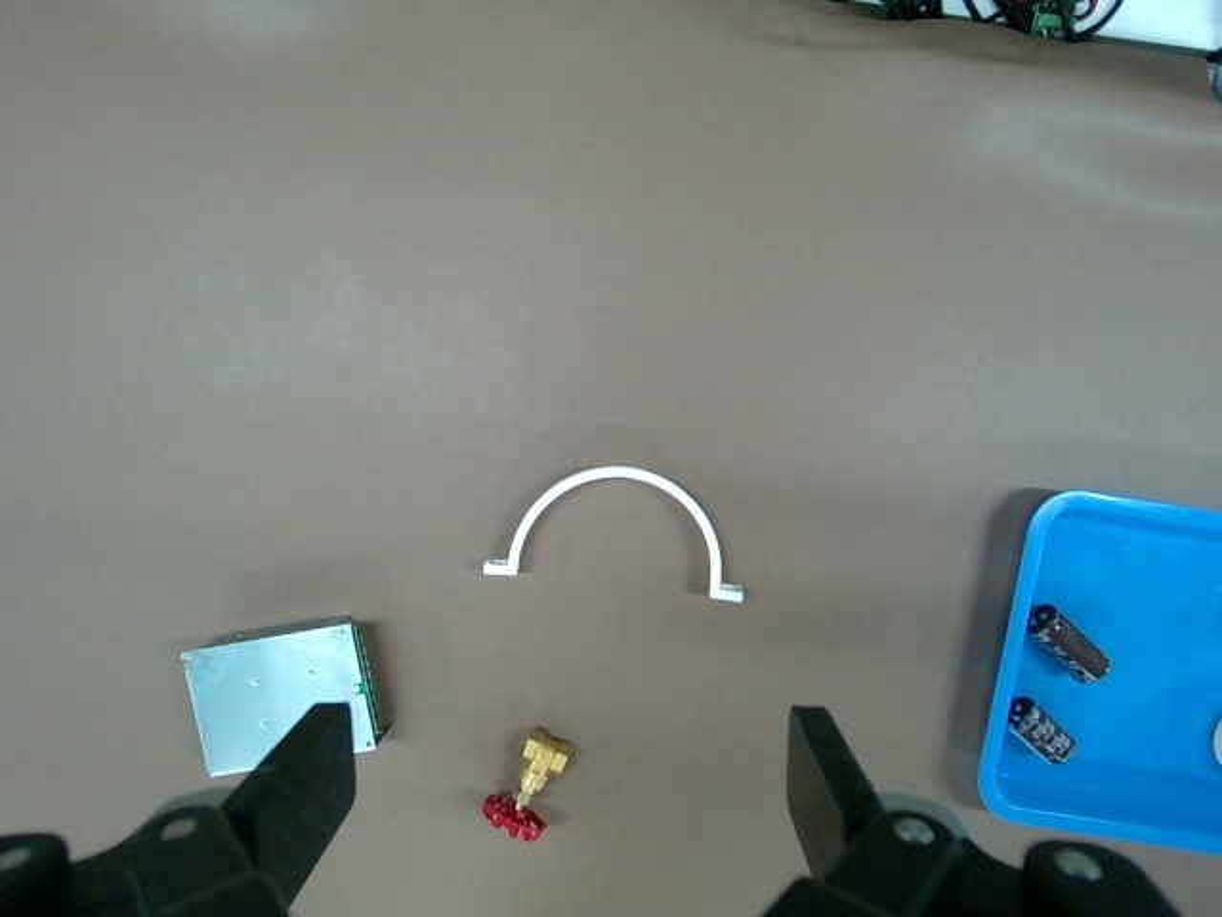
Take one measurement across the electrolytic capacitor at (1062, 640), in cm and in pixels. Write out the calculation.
True size ≈ 6.9 cm
Edges: (1032, 611), (1101, 677)
Size in pixels = √((1101 - 1032)² + (677 - 611)²) = 95 px
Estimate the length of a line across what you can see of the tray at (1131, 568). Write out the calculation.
True size ≈ 26.1 cm
Edges: (1096, 833), (1147, 503)
Size in pixels = √((1147 - 1096)² + (833 - 503)²) = 334 px
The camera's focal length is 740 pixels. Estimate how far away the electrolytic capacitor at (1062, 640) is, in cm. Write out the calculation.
Depth = focal length × true size / size in pixels = 740 × 6.9 / 95 = 53.7 cm
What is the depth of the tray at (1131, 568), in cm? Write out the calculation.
Depth = focal length × true size / size in pixels = 740 × 26.1 / 334 = 57.8 cm
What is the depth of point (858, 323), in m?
0.573
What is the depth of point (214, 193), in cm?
56.0
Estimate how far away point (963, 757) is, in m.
0.597
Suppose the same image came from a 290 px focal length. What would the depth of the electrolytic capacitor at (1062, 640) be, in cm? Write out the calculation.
Depth = focal length × true size / size in pixels = 290 × 6.9 / 95 = 21.1 cm
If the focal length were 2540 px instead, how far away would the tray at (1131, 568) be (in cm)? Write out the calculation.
Depth = focal length × true size / size in pixels = 2540 × 26.1 / 334 = 198.5 cm
